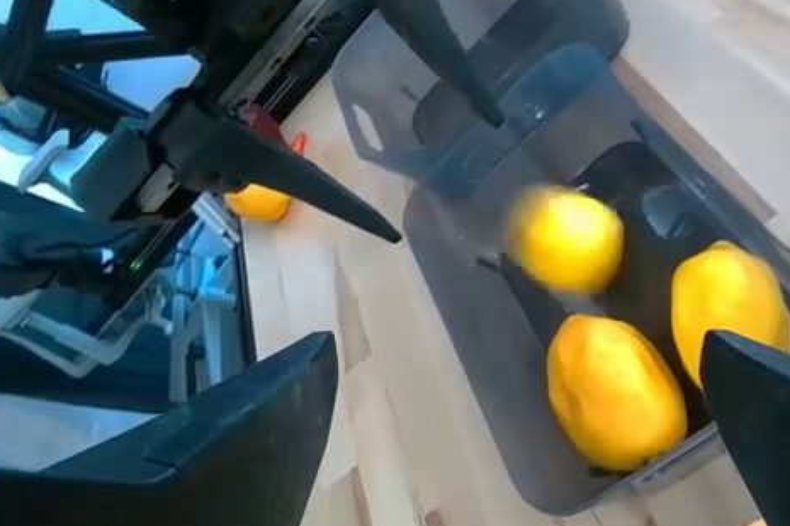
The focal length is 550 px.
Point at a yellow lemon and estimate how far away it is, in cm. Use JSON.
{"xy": [612, 387], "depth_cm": 23.7}
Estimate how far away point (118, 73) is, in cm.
55.8
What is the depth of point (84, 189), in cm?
18.6
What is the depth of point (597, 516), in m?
0.277
